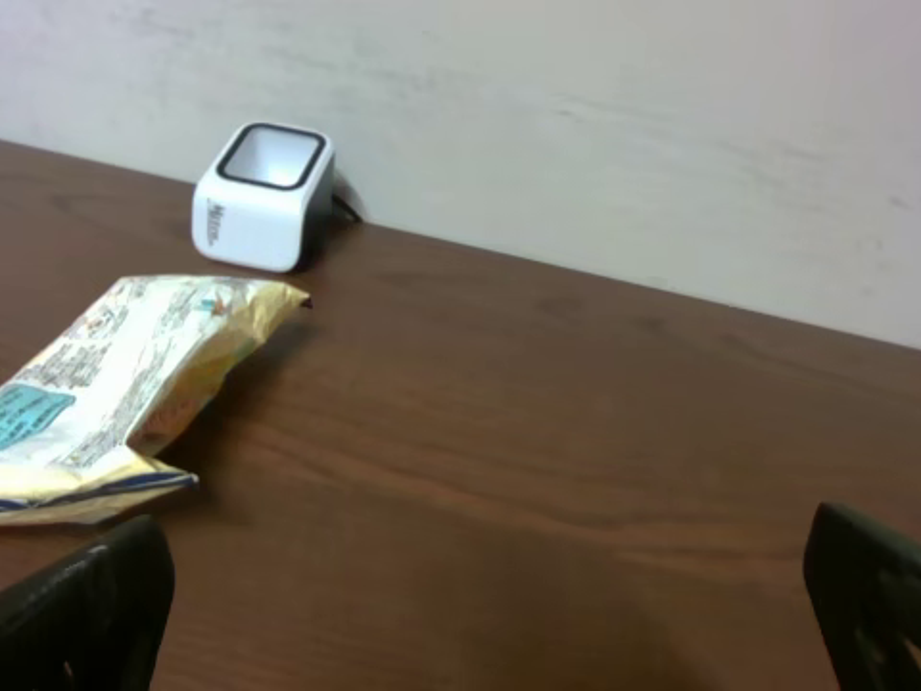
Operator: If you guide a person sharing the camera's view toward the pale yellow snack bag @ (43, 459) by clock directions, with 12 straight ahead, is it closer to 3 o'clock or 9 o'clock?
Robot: 9 o'clock
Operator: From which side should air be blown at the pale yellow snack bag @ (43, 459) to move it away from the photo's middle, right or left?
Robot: right
